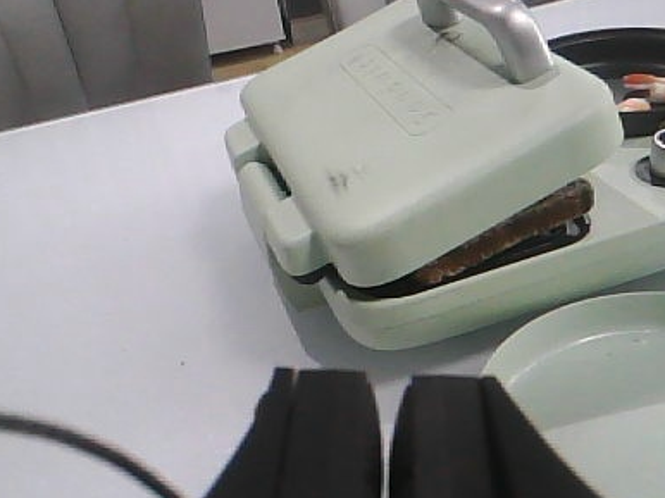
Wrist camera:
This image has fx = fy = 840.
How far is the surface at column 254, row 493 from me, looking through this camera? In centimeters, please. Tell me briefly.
Roughly 8.7 centimetres.
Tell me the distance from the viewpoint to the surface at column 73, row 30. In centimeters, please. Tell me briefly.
It's about 166.3 centimetres away.
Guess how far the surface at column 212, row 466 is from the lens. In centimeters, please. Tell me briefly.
Approximately 42.5 centimetres.
